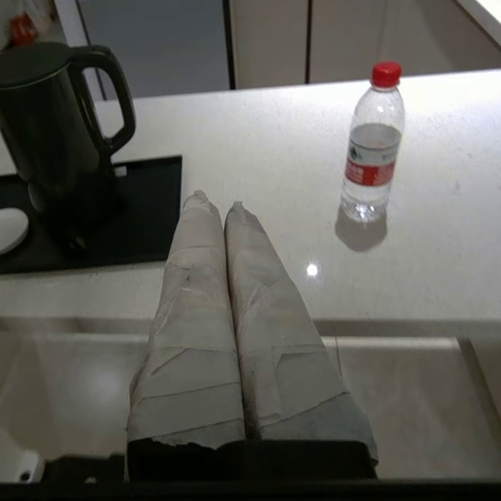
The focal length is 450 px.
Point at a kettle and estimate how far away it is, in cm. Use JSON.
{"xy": [28, 81], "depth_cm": 54.7}
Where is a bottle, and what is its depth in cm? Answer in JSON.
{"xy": [378, 120], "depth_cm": 53.8}
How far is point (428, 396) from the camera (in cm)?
126.1
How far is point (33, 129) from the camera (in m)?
0.59
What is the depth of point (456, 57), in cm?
132.8
